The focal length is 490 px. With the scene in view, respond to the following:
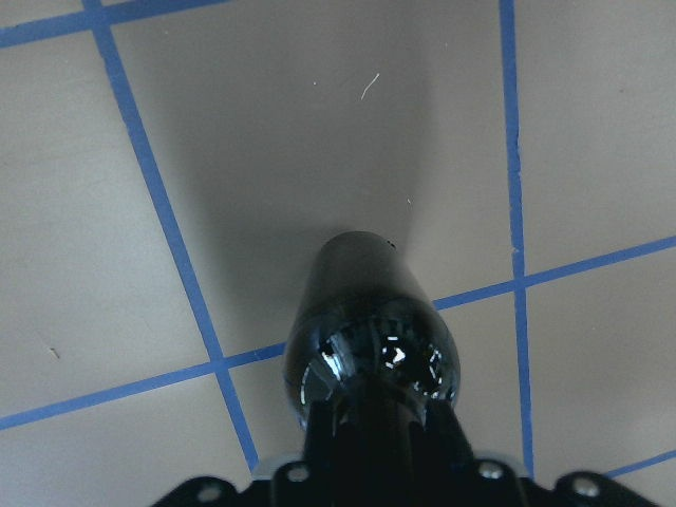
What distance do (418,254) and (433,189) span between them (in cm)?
4.9

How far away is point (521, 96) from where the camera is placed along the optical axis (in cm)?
33.0

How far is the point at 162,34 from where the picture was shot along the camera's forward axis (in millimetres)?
279

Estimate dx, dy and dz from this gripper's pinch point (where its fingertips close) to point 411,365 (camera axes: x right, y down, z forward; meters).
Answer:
(0.013, -0.017, 0.018)

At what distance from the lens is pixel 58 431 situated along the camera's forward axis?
14.27 inches

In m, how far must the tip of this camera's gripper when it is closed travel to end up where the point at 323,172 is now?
0.201

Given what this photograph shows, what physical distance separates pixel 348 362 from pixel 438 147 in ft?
0.662

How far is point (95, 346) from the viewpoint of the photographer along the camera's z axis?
13.50 inches

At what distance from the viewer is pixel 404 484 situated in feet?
0.355

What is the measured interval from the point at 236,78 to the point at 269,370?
0.211 meters

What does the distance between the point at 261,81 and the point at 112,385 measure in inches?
9.47

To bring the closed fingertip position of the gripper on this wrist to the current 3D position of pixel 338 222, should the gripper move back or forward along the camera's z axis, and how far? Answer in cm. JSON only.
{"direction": "forward", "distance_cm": 18.0}

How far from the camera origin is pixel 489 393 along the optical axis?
1.389 feet

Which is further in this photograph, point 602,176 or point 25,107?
point 602,176

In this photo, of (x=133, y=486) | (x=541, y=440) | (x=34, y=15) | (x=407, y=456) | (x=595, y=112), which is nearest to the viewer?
(x=407, y=456)

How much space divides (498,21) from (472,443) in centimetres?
34.6

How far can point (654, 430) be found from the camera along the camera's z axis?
480 millimetres

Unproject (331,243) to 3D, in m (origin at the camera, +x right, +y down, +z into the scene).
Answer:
(-0.008, -0.006, 0.333)

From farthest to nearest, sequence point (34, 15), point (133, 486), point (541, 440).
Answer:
point (541, 440), point (133, 486), point (34, 15)

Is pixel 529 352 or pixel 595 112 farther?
pixel 529 352

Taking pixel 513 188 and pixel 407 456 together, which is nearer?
pixel 407 456

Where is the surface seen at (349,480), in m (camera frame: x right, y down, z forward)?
(0.001, 0.053, 0.113)

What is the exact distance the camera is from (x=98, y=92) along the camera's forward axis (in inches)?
11.18

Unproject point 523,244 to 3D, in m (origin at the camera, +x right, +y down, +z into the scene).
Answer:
(0.138, -0.006, 0.374)

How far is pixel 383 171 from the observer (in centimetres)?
33.2

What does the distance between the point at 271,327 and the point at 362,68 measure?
0.192 m

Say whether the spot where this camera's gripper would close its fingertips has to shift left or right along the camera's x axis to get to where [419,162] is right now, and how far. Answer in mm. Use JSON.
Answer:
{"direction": "right", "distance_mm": 41}
